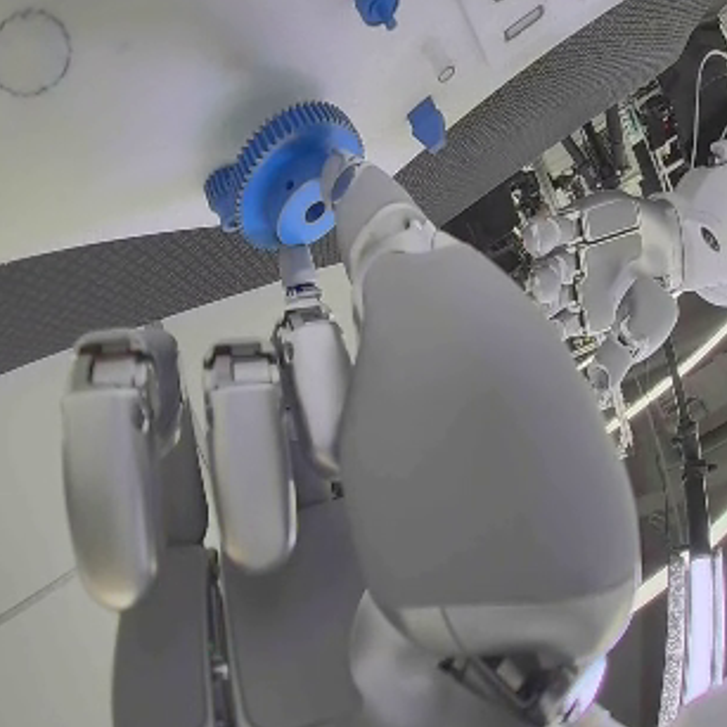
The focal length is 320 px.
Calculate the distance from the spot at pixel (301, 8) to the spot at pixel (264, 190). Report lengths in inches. approx. 2.3 inches
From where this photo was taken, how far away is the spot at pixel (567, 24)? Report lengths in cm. approx. 12.9 centimetres
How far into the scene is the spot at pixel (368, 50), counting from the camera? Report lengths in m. approx. 0.109 metres
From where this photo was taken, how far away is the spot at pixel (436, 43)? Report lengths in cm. approx. 12.0 centimetres
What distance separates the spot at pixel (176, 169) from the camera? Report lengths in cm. approx. 11.8 centimetres
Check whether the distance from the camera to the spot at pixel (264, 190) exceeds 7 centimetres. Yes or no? yes
